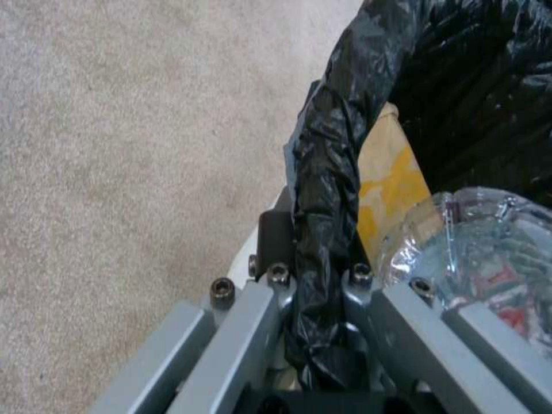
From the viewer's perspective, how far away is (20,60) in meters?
0.38

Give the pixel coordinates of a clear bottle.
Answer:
(477, 253)

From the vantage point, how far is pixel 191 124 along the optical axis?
0.51 metres

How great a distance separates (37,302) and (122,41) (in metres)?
0.34

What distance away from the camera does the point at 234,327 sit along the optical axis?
7.4 centimetres

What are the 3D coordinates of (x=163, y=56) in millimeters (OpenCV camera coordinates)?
(-208, -210, 521)

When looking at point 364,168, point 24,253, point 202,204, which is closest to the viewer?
point 364,168

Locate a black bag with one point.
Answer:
[328,160]

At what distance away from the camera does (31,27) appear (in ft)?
1.33

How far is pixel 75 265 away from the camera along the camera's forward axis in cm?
35.1

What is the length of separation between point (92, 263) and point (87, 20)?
30.8cm

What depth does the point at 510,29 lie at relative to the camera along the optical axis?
145 millimetres

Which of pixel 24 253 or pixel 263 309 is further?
pixel 24 253

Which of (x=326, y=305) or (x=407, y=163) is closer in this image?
(x=326, y=305)

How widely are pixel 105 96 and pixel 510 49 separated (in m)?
0.49

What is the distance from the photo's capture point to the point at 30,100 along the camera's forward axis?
375 millimetres

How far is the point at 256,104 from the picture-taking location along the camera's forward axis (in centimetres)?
62.7

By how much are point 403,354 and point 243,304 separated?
4.6 cm

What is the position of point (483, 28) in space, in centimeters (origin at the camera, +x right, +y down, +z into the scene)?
(11.2, -7.1, 14.8)
